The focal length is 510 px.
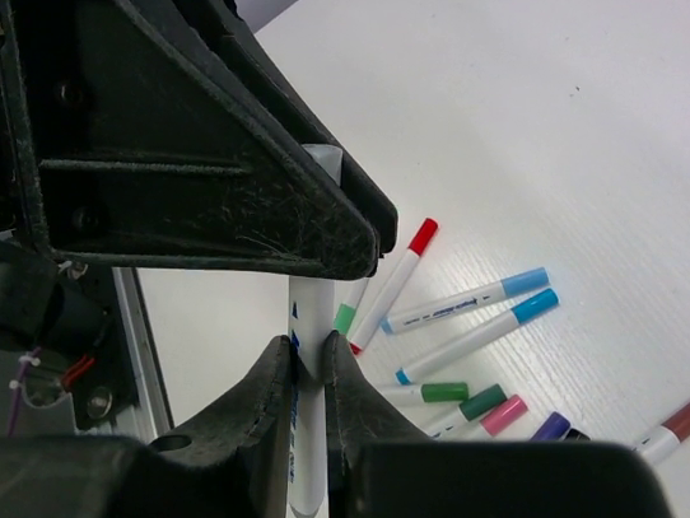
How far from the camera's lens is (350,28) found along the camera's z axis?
1.755 feet

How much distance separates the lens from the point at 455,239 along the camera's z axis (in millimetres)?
390

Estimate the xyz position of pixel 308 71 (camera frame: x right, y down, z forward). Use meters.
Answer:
(-0.038, -0.196, 0.535)

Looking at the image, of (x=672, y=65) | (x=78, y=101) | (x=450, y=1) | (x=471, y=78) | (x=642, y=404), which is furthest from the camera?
(x=450, y=1)

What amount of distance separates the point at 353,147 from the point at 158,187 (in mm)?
365

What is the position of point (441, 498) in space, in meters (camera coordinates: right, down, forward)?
(0.006, 0.015, 0.031)

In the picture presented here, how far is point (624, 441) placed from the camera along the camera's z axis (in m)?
0.293

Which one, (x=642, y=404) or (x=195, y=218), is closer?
(x=195, y=218)

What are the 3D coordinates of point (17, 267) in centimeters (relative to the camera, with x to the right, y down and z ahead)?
(-26.6, 0.7, 39.7)

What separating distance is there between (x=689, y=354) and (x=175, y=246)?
308mm

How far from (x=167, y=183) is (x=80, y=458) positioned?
9.2cm

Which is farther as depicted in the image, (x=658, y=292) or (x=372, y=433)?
(x=658, y=292)

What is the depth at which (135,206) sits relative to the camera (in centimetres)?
11.9

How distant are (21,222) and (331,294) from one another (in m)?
0.079

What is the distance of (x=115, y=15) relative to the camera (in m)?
0.102

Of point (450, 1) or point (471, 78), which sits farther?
point (450, 1)

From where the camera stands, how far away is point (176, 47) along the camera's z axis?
105 mm

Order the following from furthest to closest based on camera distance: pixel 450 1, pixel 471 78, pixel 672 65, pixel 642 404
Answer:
pixel 450 1 → pixel 471 78 → pixel 672 65 → pixel 642 404

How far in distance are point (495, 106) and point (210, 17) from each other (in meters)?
0.338

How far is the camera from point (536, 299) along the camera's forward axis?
0.342 m

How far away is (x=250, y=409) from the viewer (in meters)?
0.088

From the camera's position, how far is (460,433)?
12.86 inches

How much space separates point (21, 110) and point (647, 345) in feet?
1.106
